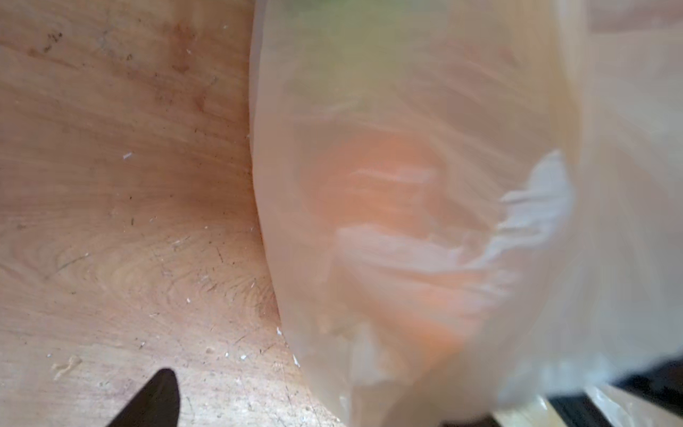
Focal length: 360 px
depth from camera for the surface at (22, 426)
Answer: Approx. 15.3 cm.
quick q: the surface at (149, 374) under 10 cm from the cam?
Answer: No.
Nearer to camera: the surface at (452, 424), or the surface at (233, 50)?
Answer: The surface at (452, 424).
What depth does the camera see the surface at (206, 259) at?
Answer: Approx. 19.1 cm.
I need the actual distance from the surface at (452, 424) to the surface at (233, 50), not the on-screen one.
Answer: Approx. 18.9 cm.
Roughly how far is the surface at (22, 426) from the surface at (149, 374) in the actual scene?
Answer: Approx. 5.3 cm.
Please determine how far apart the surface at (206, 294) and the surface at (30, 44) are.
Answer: Approx. 14.2 cm.
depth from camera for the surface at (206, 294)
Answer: Approx. 19.1 cm.
